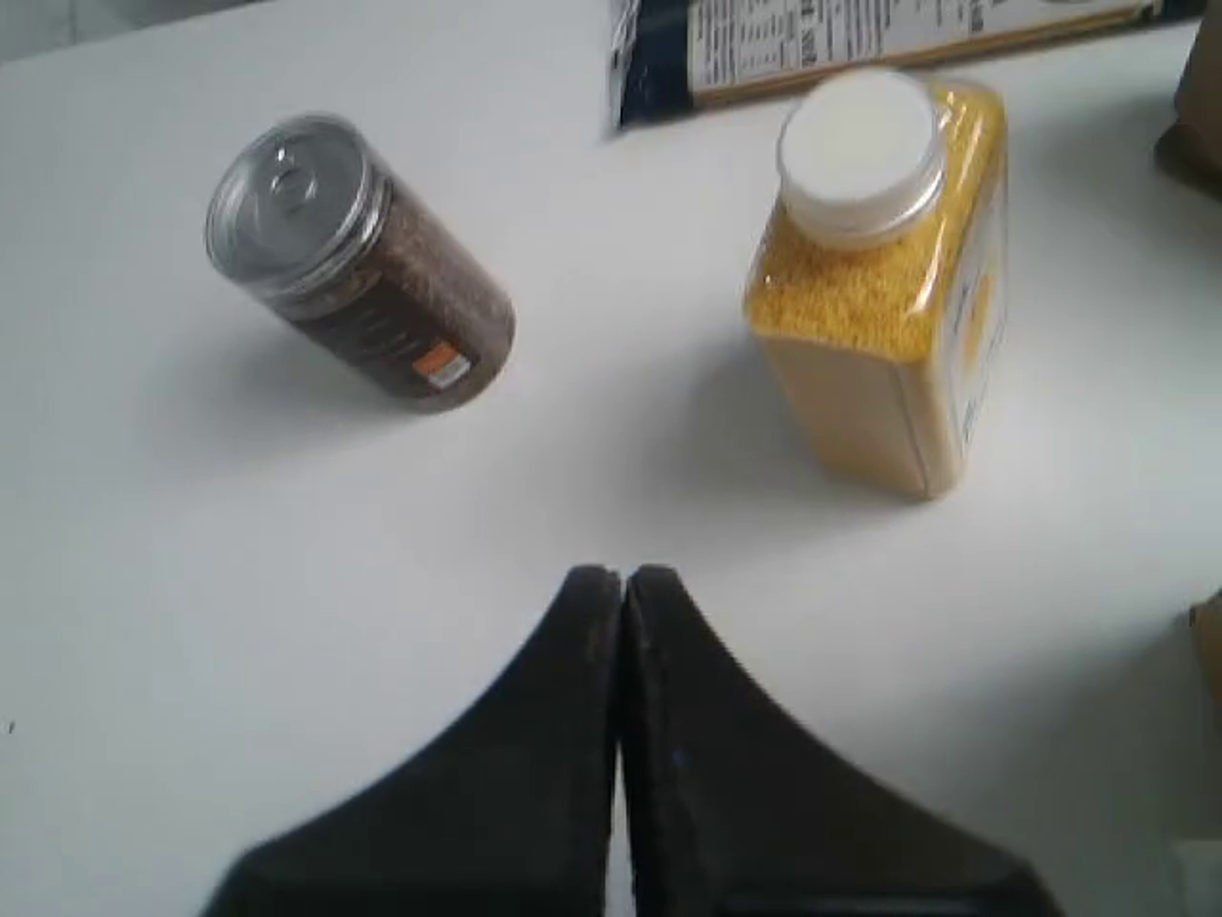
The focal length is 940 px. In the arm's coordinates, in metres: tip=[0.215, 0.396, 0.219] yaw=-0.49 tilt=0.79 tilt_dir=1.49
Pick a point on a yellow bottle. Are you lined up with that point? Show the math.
Yellow bottle: pixel (888, 287)
Spot straight below the gripper: (860, 740)
Error right in the picture ≈ 0.032 m
Error up in the picture ≈ 0.110 m
Picture right, in the arm's axes = (cos(yaw), sin(yaw)) = (cos(-0.49), sin(-0.49)) = (0.882, -0.471)
Picture up, in the arm's axes = (-sin(yaw), cos(yaw)) = (0.471, 0.882)
Move = error right * picture right + error up * picture up = 0.032 * (0.882, -0.471) + 0.110 * (0.471, 0.882) = (0.080, 0.082) m
Target = tip + move = (0.215, 0.396) + (0.080, 0.082) = (0.295, 0.478) m
Distance to move = sqrt(0.080^2 + 0.082^2) = 0.115 m
Lined up (within 0.02 m)? 0.115 >= 0.02, so no
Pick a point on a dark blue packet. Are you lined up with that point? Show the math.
Dark blue packet: pixel (860, 39)
Spot straight below the gripper: (860, 740)
Error right in the picture ≈ 0.024 m
Error up in the picture ≈ 0.294 m
Picture right, in the arm's axes = (cos(yaw), sin(yaw)) = (cos(-0.49), sin(-0.49)) = (0.882, -0.471)
Picture up, in the arm's axes = (-sin(yaw), cos(yaw)) = (0.471, 0.882)
Move = error right * picture right + error up * picture up = 0.024 * (0.882, -0.471) + 0.294 * (0.471, 0.882) = (0.160, 0.248) m
Target = tip + move = (0.215, 0.396) + (0.160, 0.248) = (0.375, 0.644) m
Distance to move = sqrt(0.160^2 + 0.248^2) = 0.295 m
Lined up (within 0.02 m)? 0.295 >= 0.02, so no
